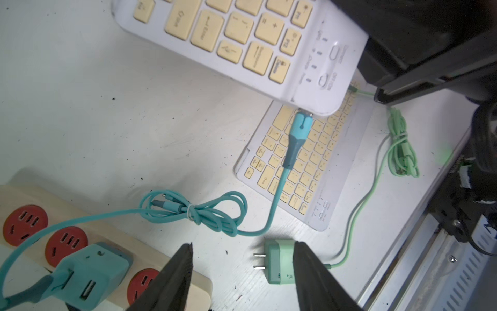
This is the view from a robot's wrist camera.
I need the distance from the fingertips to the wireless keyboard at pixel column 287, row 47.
0.109 meters.
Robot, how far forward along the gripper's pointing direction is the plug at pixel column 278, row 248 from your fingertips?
0.075 meters.
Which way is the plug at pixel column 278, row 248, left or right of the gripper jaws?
Right.
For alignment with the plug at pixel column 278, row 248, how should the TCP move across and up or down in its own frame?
Right 0.039 meters, then down 0.101 meters.
